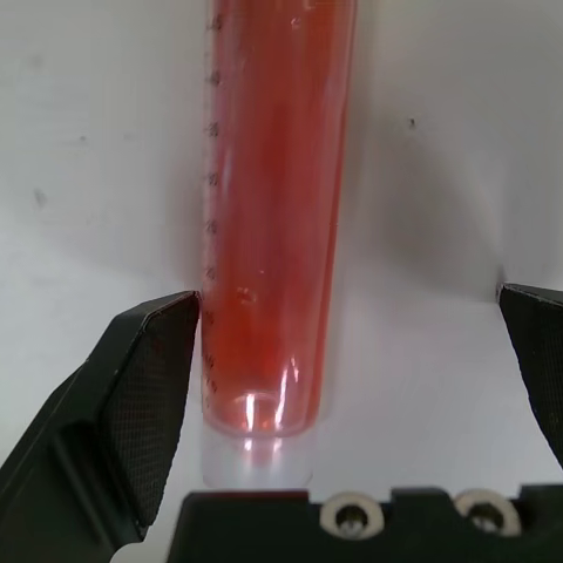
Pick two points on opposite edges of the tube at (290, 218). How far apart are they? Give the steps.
Actual size ≈ 2.6 cm
Edges: (205, 211), (337, 222)
Apparent size = √((337 - 205)² + (222 - 211)²) = 132 px
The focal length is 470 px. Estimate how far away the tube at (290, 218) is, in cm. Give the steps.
Depth = focal length × actual size / apparent size = 470 × 2.6 / 132 = 9.3 cm
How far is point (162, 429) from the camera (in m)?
0.080
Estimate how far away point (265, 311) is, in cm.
9.3
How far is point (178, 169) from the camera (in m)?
0.103
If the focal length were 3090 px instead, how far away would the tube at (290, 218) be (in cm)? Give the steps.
Depth = focal length × actual size / apparent size = 3090 × 2.6 / 132 = 60.9 cm
